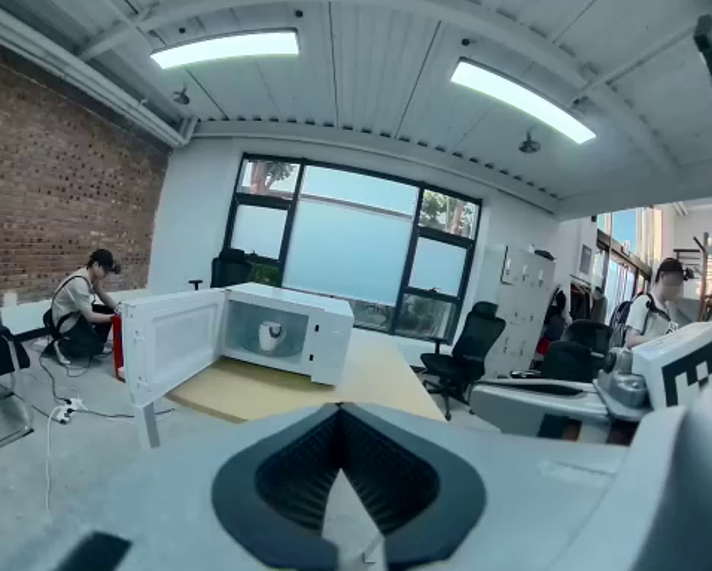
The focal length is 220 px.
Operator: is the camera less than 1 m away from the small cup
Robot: yes
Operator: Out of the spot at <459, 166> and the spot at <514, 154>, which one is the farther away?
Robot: As for the spot at <459, 166> and the spot at <514, 154>, the farther away is the spot at <459, 166>.
